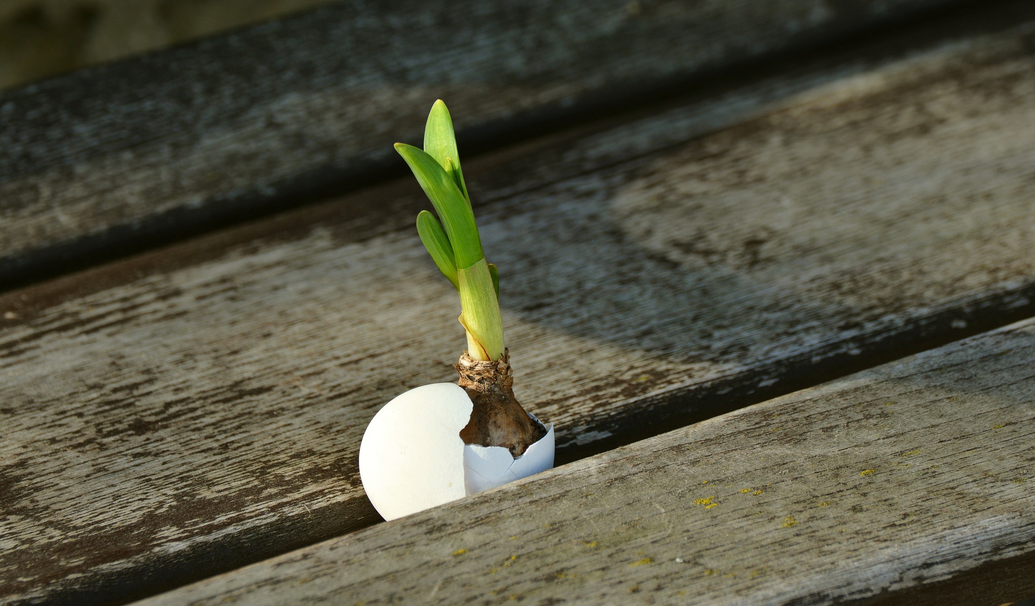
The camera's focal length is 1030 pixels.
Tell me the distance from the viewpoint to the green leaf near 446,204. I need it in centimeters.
about 28.2 cm
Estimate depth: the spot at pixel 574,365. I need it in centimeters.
about 36.5 cm
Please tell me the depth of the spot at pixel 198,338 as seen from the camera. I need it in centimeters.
about 38.8 cm
